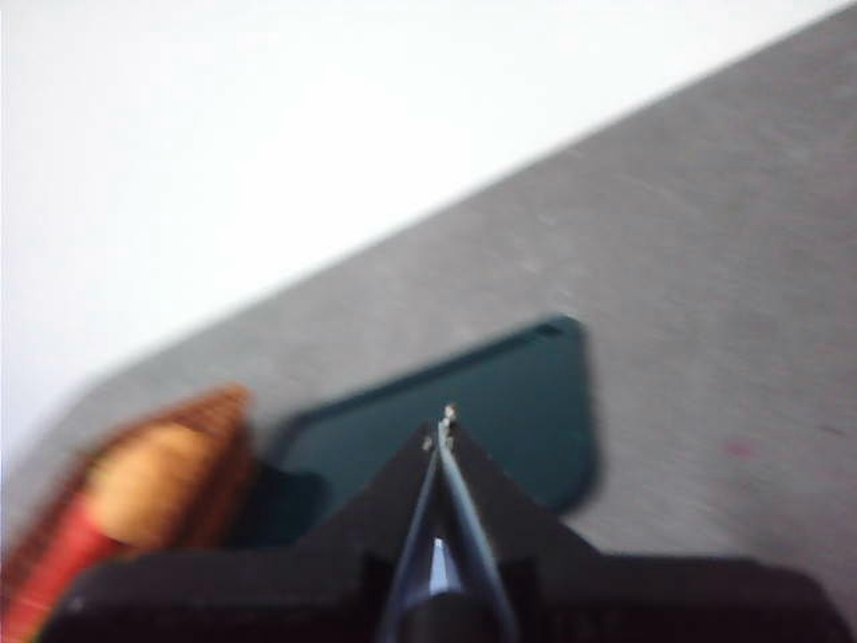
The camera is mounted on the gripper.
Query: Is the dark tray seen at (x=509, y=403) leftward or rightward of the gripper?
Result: right
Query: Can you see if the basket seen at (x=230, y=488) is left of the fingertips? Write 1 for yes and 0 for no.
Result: 1
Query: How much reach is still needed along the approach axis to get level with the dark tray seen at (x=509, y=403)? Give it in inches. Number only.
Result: 8.4
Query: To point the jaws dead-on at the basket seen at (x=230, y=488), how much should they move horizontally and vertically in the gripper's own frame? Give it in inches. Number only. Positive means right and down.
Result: [-5.6, 7.3]
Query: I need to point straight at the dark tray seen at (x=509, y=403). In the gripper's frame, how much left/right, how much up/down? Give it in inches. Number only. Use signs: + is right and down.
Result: [1.7, 4.4]
